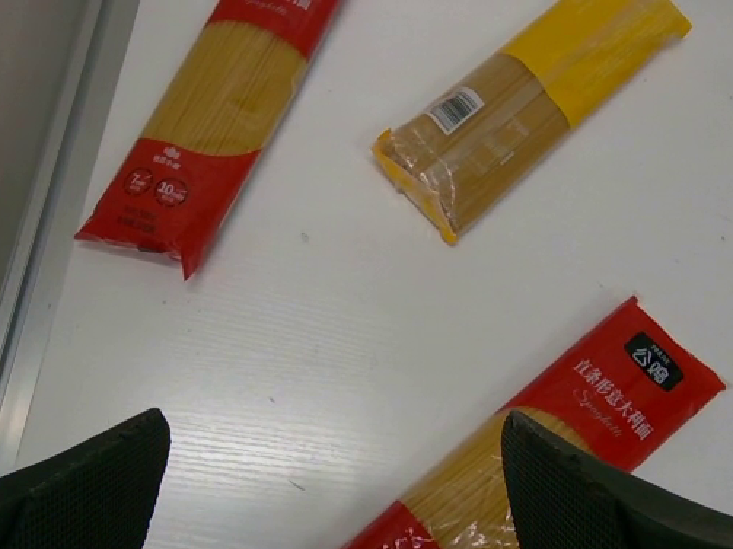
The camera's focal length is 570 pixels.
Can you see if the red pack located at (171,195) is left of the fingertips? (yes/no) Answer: yes
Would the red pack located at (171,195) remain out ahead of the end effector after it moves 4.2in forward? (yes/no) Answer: yes
